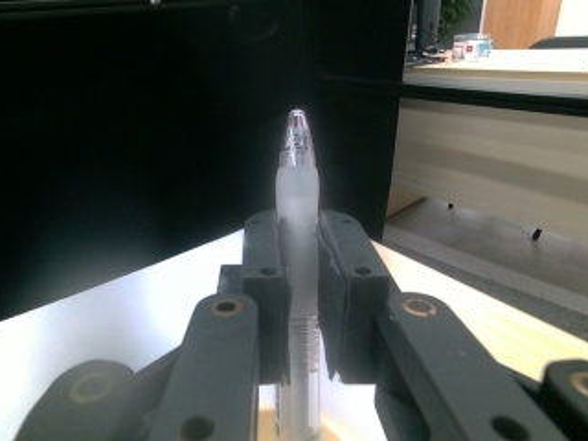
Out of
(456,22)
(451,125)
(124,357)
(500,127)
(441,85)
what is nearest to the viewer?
(124,357)

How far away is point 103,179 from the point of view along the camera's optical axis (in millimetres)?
1065

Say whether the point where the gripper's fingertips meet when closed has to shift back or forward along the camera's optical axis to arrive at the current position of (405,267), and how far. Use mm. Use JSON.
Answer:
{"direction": "forward", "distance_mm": 393}

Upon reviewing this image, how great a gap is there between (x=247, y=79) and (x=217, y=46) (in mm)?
132

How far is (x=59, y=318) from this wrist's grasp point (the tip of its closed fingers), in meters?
0.41

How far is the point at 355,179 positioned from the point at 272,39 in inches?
20.41

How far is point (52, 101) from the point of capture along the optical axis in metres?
0.94

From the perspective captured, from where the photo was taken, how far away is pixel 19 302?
104.0 centimetres

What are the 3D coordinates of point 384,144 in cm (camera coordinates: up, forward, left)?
(23.9, 127.7, -28.2)

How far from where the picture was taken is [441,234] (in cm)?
185.8

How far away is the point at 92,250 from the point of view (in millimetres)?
1105

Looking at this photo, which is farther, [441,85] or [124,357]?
[441,85]

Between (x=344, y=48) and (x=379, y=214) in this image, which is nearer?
(x=344, y=48)

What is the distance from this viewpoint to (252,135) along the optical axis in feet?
4.24

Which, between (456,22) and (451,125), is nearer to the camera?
(451,125)

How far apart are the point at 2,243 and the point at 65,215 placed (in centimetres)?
16.4

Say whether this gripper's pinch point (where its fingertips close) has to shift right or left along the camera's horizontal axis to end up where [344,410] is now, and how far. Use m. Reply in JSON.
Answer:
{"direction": "right", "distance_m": 0.038}

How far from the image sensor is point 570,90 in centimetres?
94.0

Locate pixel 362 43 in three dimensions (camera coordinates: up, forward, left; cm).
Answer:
(52.8, 120.3, -20.2)

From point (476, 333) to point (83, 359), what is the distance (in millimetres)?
379

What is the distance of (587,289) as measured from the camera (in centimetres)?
145.2

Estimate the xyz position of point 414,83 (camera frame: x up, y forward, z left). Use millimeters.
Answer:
(377, 1124, -328)

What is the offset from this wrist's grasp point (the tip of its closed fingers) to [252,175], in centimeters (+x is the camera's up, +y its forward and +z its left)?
(15.8, 122.6, 14.1)

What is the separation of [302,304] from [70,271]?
1.19 metres

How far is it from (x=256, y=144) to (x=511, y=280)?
1.06m

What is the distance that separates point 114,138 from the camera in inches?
41.36

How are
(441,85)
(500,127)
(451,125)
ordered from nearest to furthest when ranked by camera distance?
1. (441,85)
2. (500,127)
3. (451,125)
